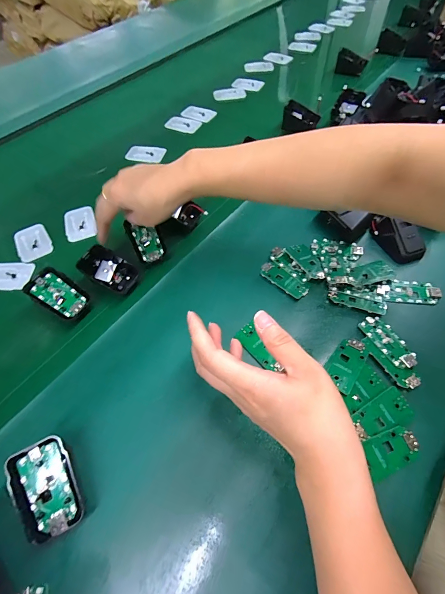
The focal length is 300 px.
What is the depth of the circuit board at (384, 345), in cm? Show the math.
Edge pixels: (365, 318), (413, 367)
True span ~ 7.3 cm
Apparent span = sqrt((413 - 365)**2 + (367 - 318)**2) = 69 px
Distance = focal length * true span / apparent span = 300 * 7.3 / 69 = 31.7 cm
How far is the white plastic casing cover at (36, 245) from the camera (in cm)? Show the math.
Edge pixels: (16, 250), (50, 237)
True span ~ 5.3 cm
Apparent span = sqrt((50 - 16)**2 + (250 - 237)**2) = 36 px
Distance = focal length * true span / apparent span = 300 * 5.3 / 36 = 44.2 cm
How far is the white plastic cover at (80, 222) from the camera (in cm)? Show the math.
Edge pixels: (64, 228), (95, 220)
True span ~ 4.8 cm
Apparent span = sqrt((95 - 64)**2 + (228 - 220)**2) = 32 px
Distance = focal length * true span / apparent span = 300 * 4.8 / 32 = 45.0 cm
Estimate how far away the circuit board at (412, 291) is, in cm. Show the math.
Edge pixels: (375, 289), (442, 295)
True span ~ 8.0 cm
Apparent span = sqrt((442 - 375)**2 + (295 - 289)**2) = 67 px
Distance = focal length * true span / apparent span = 300 * 8.0 / 67 = 35.8 cm
